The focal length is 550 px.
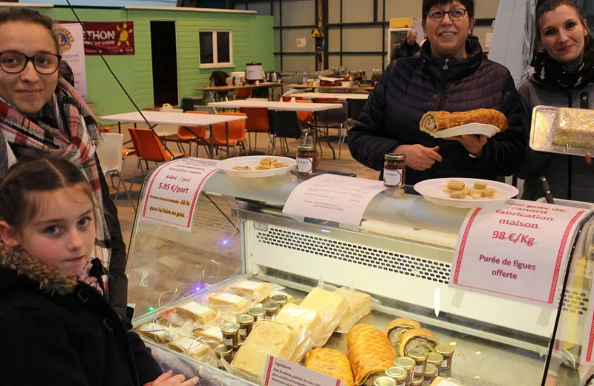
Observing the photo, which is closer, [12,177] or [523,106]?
[12,177]

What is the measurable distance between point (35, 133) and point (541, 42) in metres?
1.92

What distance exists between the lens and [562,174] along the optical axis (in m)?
2.14

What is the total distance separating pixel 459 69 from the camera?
2041 mm

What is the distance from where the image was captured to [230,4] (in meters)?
20.1

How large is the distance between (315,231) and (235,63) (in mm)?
16125

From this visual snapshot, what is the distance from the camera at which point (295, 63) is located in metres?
18.7

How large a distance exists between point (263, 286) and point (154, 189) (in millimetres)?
533

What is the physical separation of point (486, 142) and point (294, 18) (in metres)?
17.6

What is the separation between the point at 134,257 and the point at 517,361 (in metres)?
1.35

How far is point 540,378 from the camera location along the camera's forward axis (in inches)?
55.0

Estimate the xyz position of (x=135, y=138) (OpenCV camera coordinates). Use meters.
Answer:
(-1.93, -0.65, 6.53)

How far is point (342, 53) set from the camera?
17641 millimetres

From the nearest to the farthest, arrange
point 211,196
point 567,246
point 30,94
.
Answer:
point 567,246
point 30,94
point 211,196

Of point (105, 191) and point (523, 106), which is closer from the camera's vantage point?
point (105, 191)

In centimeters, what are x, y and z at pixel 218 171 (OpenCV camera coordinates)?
(-27, -8, 190)

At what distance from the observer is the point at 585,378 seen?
138 cm

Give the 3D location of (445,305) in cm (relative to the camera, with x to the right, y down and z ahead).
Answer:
(45, 34, 167)

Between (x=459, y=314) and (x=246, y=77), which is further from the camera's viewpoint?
(x=246, y=77)

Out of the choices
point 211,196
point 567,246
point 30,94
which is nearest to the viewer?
point 567,246

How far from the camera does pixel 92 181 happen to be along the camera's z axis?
1.73 metres

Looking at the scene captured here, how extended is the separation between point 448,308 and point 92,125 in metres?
1.30

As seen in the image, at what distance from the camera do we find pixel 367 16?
55.8 ft
